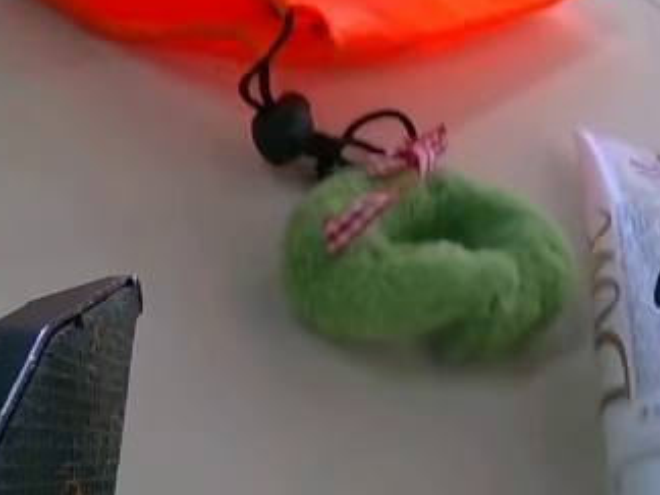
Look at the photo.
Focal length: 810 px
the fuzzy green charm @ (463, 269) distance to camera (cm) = 17
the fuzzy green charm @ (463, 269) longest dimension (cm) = 7
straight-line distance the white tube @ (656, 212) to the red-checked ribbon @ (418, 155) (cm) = 7
